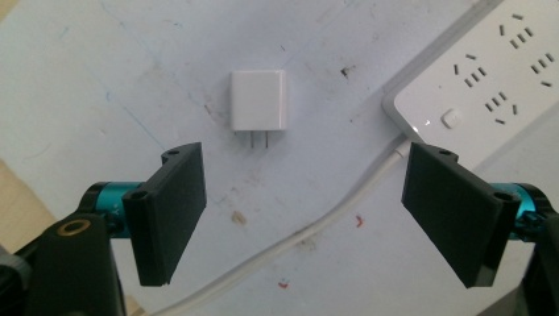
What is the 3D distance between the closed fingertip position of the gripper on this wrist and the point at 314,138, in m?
0.149

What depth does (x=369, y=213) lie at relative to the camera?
0.263m

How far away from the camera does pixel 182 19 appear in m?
0.251

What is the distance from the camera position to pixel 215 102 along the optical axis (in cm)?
25.8

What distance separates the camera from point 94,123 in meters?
0.267

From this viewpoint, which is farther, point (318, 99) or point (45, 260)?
point (318, 99)

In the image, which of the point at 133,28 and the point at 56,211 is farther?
the point at 56,211

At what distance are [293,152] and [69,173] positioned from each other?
217mm

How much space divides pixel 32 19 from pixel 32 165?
13.5 centimetres

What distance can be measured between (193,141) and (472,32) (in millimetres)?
245

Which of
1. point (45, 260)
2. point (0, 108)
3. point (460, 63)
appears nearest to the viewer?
point (45, 260)

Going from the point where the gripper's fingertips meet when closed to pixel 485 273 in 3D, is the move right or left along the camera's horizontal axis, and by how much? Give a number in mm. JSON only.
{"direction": "right", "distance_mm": 44}

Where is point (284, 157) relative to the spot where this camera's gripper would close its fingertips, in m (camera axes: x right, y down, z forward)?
(-0.006, -0.003, 0.150)

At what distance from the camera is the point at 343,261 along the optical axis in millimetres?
270

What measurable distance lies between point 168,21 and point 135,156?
126 mm

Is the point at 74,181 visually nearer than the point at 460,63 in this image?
No

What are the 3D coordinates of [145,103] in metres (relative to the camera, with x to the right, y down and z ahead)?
(-0.123, -0.050, 0.262)

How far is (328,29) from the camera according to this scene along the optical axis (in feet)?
0.808

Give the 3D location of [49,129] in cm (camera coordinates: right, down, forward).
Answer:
(-21.9, -2.7, 27.0)

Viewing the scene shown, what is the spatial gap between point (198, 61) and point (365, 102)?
0.502ft

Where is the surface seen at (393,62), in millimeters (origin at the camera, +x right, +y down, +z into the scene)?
(99, -83, 247)

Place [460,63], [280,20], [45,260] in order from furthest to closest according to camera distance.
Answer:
[280,20]
[460,63]
[45,260]

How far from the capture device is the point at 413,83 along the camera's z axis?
0.220 metres

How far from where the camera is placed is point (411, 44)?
244mm

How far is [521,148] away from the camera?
25.0cm

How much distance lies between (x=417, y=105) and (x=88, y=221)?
224mm

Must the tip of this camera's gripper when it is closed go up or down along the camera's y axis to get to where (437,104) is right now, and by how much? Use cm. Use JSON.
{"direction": "up", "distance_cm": 4.3}
